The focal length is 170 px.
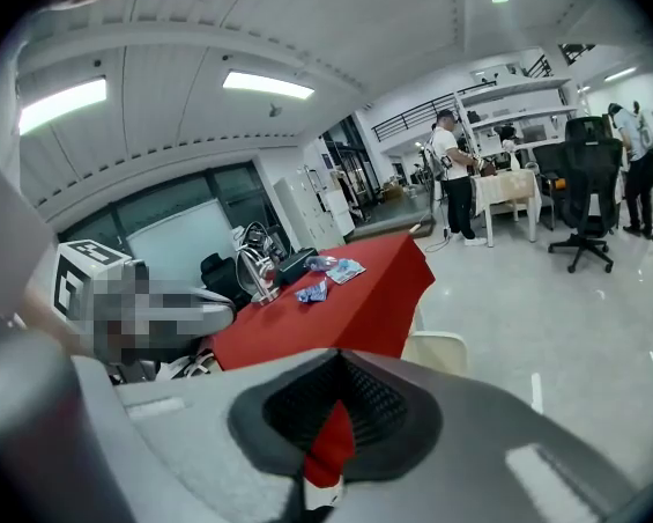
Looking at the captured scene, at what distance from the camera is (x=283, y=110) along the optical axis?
2620 millimetres

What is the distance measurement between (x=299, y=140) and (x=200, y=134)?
248.4 cm

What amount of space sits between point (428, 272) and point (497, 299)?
930 mm

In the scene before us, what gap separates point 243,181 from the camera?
3.416 metres

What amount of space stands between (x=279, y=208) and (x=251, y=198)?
25.49 inches

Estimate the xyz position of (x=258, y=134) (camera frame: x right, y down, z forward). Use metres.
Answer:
(-1.462, -2.657, 3.125)

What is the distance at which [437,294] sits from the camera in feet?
4.695

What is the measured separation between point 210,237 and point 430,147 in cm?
370.0

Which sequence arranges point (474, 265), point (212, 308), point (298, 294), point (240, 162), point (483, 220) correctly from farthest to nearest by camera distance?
point (240, 162), point (483, 220), point (474, 265), point (298, 294), point (212, 308)

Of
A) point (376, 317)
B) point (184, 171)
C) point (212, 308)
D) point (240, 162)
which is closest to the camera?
point (212, 308)

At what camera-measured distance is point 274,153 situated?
3602 millimetres

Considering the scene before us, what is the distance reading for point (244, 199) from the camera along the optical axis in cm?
341.9

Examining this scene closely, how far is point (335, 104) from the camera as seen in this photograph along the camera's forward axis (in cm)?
291.8

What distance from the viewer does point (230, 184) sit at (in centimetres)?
324.4

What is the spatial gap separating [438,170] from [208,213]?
375.0 centimetres

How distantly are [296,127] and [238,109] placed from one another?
168.8 cm

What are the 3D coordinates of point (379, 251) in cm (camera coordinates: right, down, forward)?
(21.8, -4.1, 69.9)

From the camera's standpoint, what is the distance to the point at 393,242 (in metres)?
0.733

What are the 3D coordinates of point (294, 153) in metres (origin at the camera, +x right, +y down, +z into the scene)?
(-0.827, -2.689, 3.959)

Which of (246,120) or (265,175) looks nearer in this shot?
(246,120)

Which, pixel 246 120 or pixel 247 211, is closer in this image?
pixel 246 120

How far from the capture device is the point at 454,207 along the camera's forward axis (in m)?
1.870

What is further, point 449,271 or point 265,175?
point 265,175
